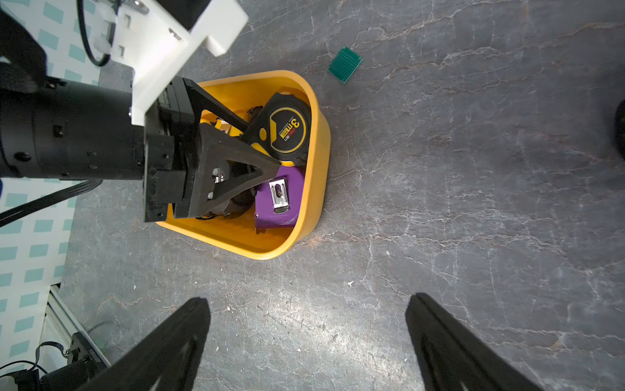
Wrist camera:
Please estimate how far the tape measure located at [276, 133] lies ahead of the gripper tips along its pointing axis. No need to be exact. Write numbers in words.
fifteen centimetres
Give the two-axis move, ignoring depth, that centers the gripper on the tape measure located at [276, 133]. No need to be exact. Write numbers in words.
left: three centimetres and up: four centimetres
